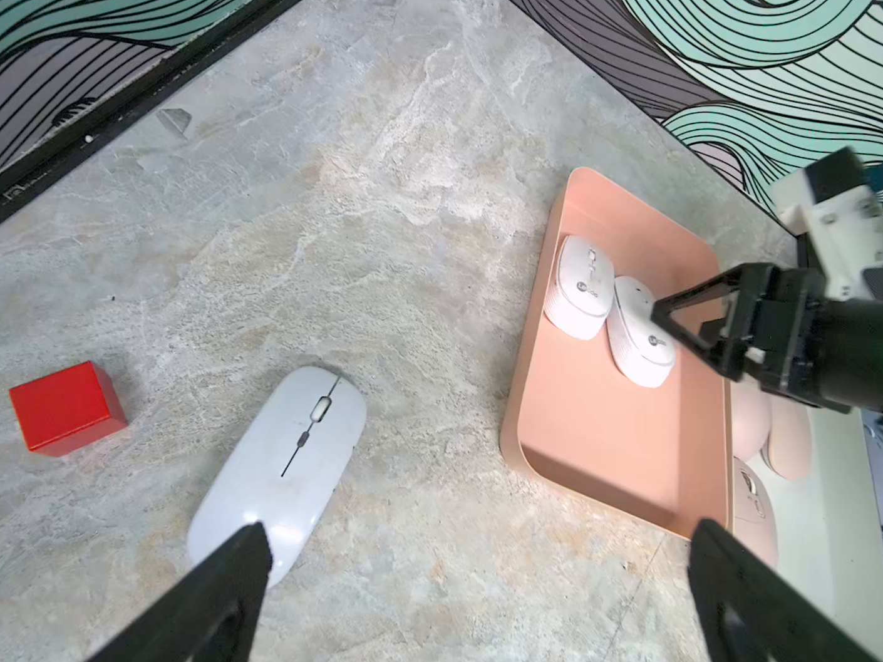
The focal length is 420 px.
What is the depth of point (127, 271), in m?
0.250
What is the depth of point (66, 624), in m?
0.191
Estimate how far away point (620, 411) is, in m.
0.352
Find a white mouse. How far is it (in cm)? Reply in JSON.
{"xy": [279, 478], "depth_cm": 22.2}
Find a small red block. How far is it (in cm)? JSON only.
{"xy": [66, 407], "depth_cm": 19.4}
